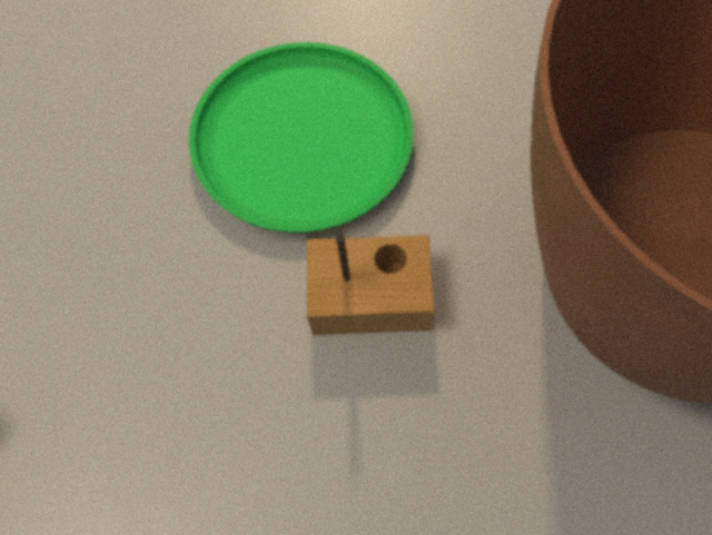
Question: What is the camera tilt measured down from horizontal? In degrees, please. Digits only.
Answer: 64

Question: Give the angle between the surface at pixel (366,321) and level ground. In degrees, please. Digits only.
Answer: 89

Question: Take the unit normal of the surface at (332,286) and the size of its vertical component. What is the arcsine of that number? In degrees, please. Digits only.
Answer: 90

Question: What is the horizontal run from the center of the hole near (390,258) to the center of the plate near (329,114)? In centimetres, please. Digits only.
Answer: 11

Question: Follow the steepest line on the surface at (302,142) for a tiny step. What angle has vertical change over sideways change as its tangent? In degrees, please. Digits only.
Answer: 0

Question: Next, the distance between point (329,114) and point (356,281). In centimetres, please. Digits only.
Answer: 13

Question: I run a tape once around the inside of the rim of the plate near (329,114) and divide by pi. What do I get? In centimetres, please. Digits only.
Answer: 13

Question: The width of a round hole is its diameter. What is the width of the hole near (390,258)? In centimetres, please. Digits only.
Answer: 2

